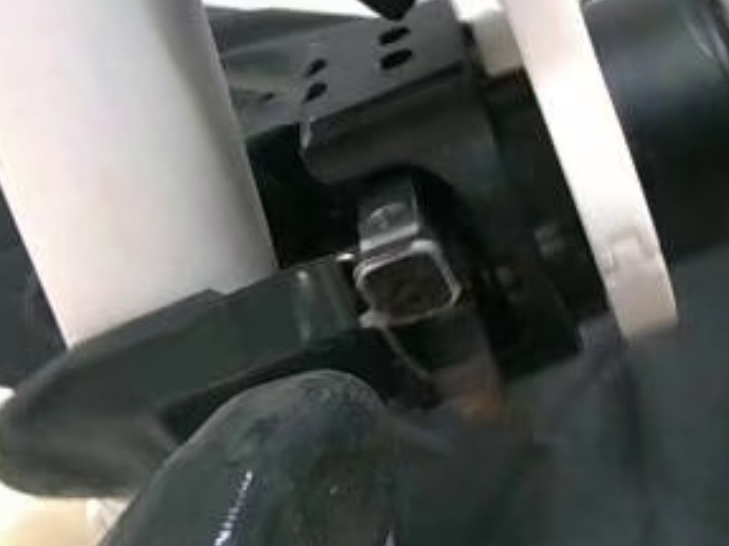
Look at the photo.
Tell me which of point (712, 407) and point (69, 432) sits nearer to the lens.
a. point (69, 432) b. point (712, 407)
a.
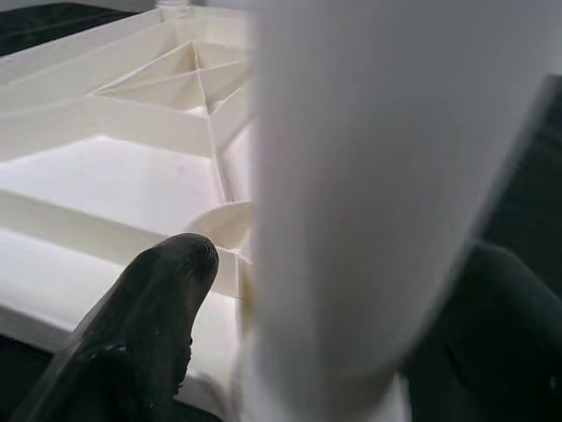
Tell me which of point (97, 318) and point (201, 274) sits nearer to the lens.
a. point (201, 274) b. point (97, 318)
b.
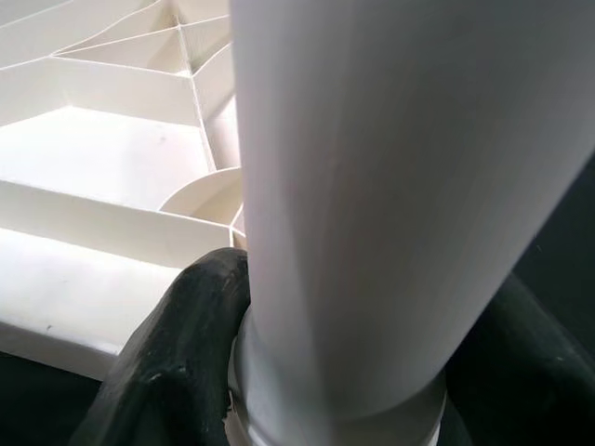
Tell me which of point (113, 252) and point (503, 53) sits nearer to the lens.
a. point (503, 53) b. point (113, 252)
a.
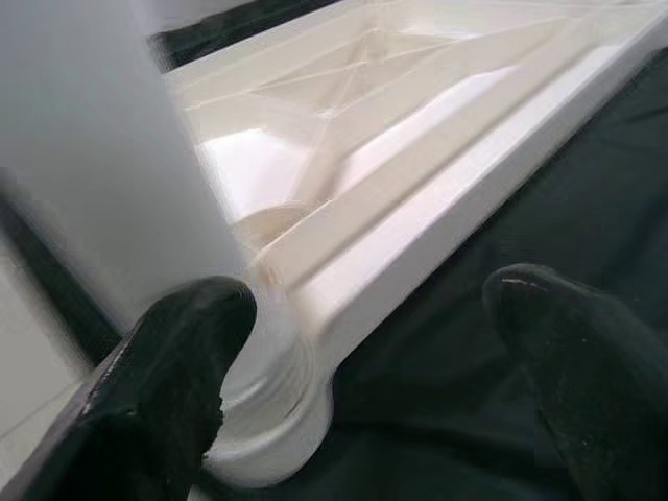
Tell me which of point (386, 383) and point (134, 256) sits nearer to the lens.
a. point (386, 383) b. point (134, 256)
b.
